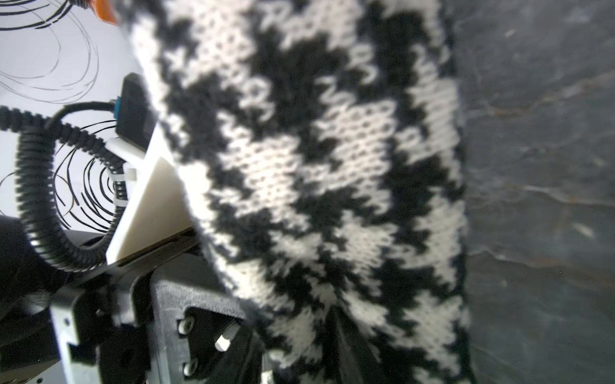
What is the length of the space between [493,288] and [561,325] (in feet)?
0.05

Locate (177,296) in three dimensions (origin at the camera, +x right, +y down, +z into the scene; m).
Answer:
(-0.056, 0.042, 0.094)

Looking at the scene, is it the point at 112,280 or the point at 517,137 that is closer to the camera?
the point at 517,137

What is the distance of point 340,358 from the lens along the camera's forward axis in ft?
0.24

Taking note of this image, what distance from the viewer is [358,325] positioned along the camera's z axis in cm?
6.8

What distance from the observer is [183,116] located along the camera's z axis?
0.05 meters

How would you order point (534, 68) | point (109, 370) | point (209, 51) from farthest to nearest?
point (109, 370)
point (534, 68)
point (209, 51)

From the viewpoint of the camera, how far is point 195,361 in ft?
0.33

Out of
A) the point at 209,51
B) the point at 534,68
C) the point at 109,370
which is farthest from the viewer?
the point at 109,370

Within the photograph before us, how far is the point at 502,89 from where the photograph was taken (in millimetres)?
71

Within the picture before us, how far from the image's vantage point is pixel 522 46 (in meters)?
0.07

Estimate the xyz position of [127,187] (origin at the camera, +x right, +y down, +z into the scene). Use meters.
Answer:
(-0.092, -0.002, 0.109)

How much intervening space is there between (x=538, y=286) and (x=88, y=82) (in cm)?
77.6

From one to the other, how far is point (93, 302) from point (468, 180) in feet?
0.50

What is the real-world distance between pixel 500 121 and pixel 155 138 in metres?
0.13

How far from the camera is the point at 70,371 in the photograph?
0.279 feet

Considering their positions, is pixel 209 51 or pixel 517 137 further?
pixel 517 137

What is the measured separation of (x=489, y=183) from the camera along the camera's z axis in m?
0.08

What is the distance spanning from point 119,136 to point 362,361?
0.13 meters

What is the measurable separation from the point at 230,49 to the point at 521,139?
0.08m

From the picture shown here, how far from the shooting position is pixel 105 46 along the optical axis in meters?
0.51

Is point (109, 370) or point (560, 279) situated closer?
point (560, 279)

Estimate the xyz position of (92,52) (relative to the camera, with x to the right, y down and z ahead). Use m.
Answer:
(-0.502, -0.305, 0.495)
